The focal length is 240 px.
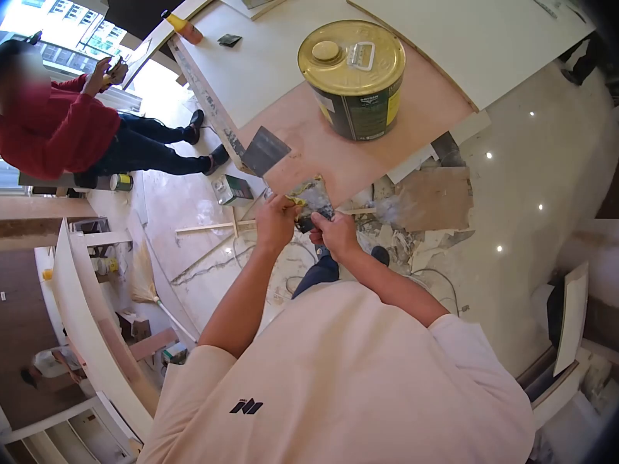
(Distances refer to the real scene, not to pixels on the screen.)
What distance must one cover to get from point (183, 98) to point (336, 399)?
2226 millimetres

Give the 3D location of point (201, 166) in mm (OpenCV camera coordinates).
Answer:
(-654, -401, 1303)

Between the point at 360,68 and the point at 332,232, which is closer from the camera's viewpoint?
the point at 360,68

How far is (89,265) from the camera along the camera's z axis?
123.5 cm

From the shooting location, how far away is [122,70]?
49.7cm

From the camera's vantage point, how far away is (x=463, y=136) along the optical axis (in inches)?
42.64

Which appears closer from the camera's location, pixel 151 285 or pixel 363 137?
pixel 363 137

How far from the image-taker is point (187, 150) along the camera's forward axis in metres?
1.527

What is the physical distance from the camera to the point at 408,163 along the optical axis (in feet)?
3.807

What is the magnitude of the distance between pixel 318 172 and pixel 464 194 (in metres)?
1.048

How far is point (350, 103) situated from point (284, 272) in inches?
45.05

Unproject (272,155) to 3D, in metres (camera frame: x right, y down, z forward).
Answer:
(-0.084, -0.178, 0.526)

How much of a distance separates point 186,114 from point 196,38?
1.180 m

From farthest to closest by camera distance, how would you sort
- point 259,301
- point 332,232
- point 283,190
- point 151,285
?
1. point 151,285
2. point 283,190
3. point 332,232
4. point 259,301

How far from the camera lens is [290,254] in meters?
1.342

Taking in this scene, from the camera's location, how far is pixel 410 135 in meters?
0.447

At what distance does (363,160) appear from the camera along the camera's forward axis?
18.99 inches

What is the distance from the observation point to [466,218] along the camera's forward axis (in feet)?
3.685

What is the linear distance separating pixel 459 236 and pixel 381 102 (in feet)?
3.739

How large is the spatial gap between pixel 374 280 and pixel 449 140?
3.789 feet

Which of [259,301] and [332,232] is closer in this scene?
[259,301]

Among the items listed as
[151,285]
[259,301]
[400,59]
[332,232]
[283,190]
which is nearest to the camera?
[400,59]

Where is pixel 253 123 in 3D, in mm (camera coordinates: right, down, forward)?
(-135, -269, 537)
